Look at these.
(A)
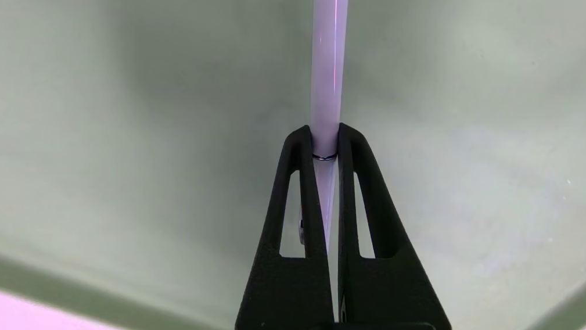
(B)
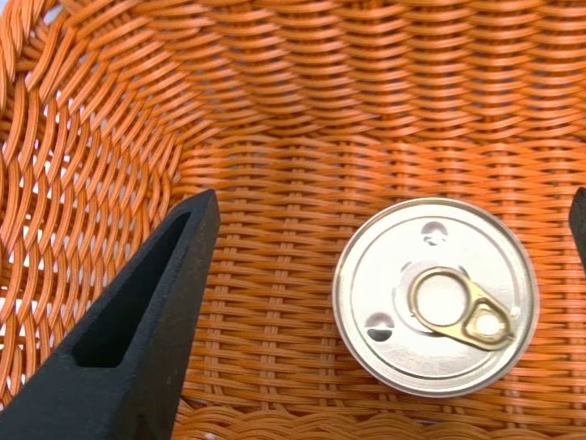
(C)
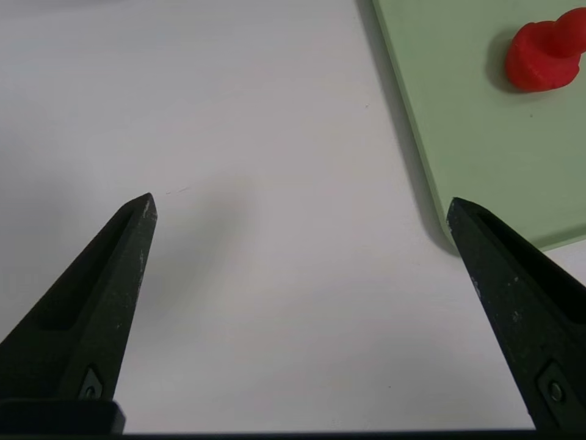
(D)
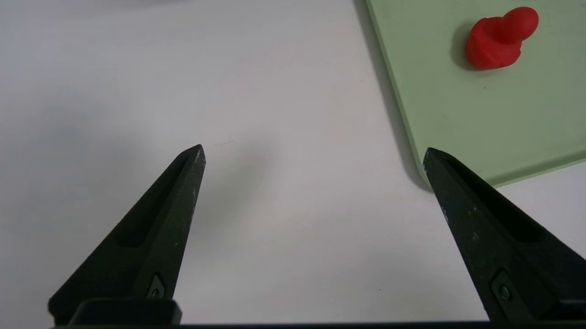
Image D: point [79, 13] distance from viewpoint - 24.1 cm
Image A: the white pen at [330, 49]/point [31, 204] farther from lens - point [31, 204]
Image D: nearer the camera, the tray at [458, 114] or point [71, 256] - point [71, 256]
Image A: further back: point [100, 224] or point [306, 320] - point [100, 224]
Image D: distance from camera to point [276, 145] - 24.1 cm
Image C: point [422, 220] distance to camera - 25.2 cm
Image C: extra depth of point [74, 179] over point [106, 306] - 14.5 cm
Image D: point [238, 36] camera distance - 25.0 cm
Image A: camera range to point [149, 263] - 17.3 cm
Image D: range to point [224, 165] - 23.6 cm
